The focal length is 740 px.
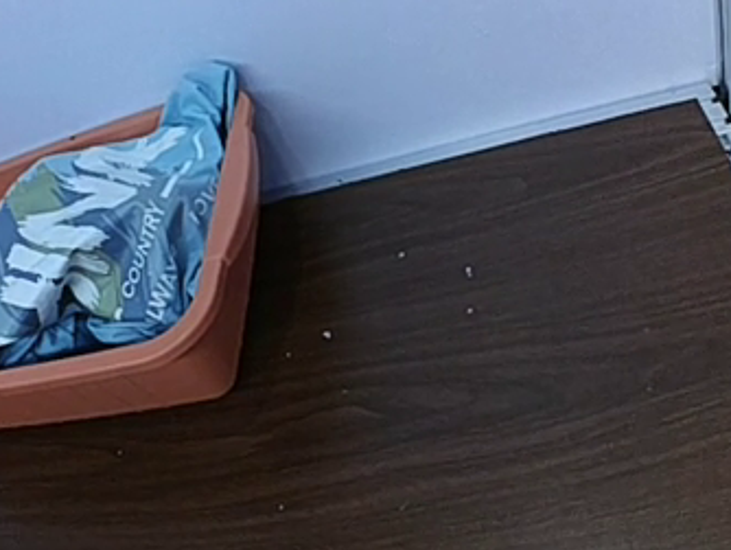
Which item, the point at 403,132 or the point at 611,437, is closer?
the point at 611,437

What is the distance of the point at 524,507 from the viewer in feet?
1.349

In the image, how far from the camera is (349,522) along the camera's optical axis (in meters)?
0.441

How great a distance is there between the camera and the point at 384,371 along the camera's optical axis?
1.664ft

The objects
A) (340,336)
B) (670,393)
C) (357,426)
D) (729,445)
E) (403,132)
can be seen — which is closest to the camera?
(729,445)

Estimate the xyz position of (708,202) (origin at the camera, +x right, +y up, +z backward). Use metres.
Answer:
(0.251, 0.050, -0.504)

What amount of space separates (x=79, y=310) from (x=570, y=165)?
39.9cm

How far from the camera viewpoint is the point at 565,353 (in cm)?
46.8

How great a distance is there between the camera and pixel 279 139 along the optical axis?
2.140 feet

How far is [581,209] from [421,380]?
17.9 centimetres

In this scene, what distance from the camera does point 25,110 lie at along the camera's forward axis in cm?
63.1

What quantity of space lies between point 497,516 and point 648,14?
1.339 ft

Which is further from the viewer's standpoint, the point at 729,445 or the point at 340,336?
the point at 340,336

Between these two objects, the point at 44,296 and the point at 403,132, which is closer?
the point at 44,296

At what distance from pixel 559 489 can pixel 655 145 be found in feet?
0.966

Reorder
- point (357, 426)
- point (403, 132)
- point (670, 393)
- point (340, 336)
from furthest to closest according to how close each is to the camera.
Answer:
point (403, 132) → point (340, 336) → point (357, 426) → point (670, 393)

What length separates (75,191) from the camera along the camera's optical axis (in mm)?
549

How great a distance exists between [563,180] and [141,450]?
1.255 feet

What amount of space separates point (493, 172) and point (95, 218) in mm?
315

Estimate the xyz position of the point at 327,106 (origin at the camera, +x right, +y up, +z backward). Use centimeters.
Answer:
(-3.3, 14.5, -62.8)

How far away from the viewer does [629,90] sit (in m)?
0.607

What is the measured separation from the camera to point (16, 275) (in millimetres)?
506

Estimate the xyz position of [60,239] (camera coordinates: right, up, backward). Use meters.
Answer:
(-0.219, 0.024, -0.503)
